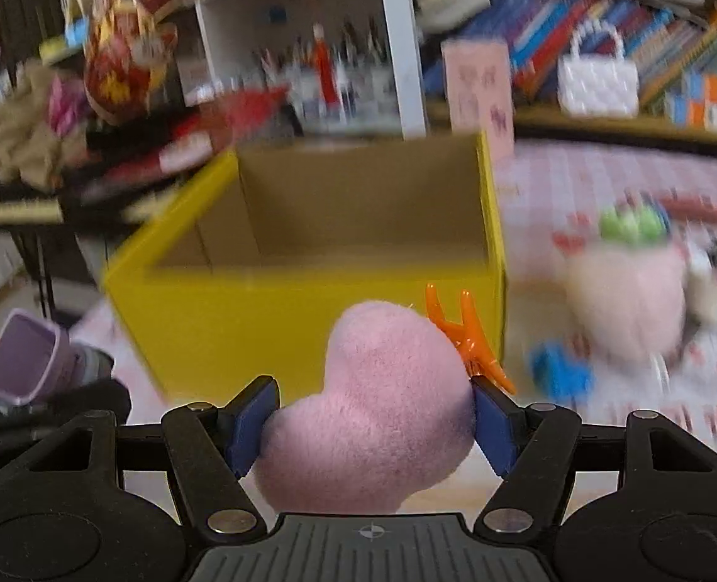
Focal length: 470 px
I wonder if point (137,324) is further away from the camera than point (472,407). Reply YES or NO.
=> YES.
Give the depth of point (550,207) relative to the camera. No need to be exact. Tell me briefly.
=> 19 inches, roughly.
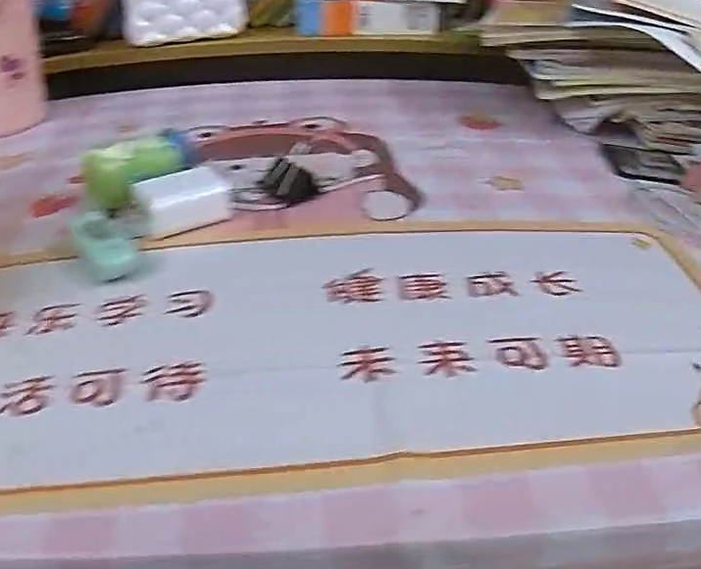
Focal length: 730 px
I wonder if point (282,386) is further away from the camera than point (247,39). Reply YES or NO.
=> NO.
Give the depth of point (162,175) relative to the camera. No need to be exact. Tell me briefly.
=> 19 inches, roughly.
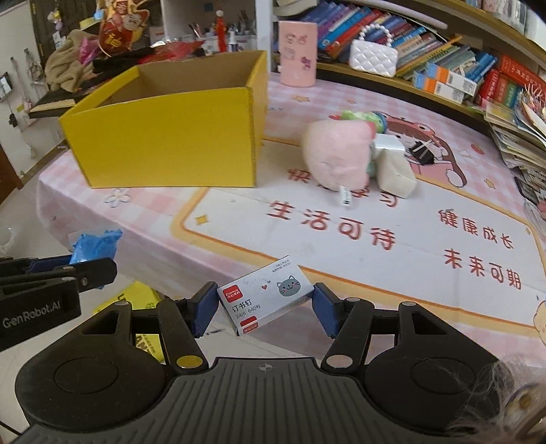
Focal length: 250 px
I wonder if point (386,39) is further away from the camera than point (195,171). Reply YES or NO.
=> YES.
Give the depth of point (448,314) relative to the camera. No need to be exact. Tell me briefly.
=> 7 inches, roughly.
